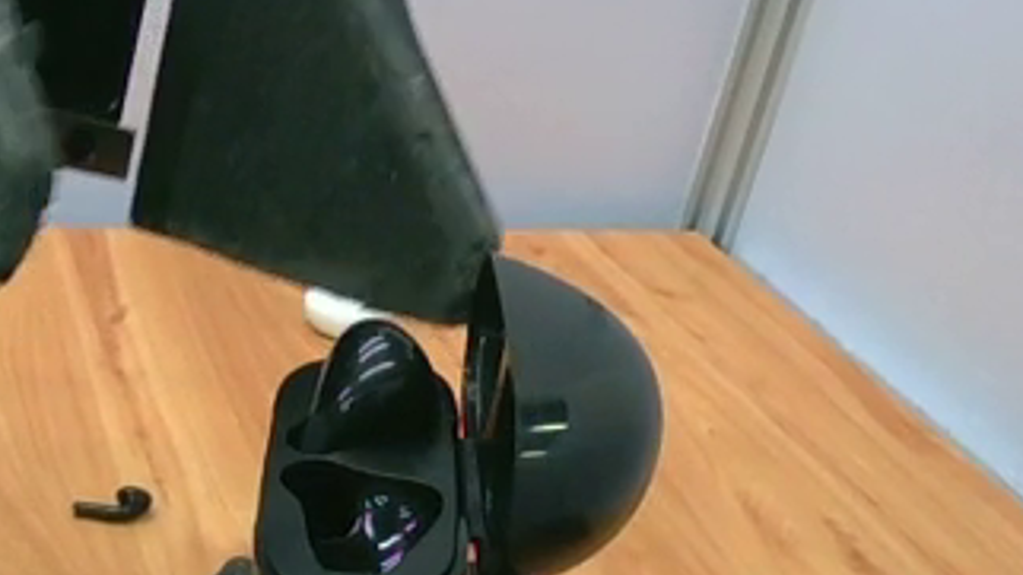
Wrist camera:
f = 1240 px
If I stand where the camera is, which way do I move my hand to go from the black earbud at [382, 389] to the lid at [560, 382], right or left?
right
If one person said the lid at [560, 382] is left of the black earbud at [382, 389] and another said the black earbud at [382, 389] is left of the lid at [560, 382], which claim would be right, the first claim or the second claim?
the second claim
